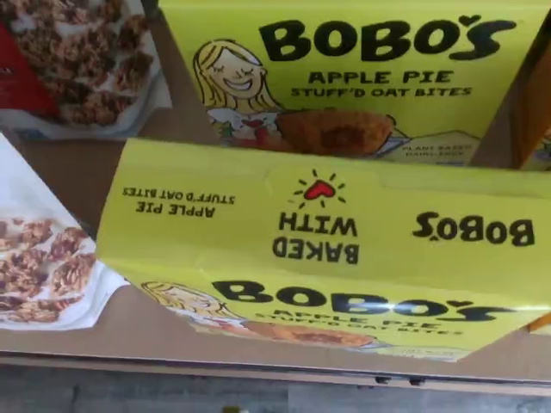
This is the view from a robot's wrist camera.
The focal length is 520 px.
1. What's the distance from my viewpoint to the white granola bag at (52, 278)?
27.2 cm or so.
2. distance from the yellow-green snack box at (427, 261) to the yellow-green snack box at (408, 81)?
That's roughly 11.1 cm.
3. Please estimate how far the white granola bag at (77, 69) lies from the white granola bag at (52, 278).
Around 12.2 cm, point to point.
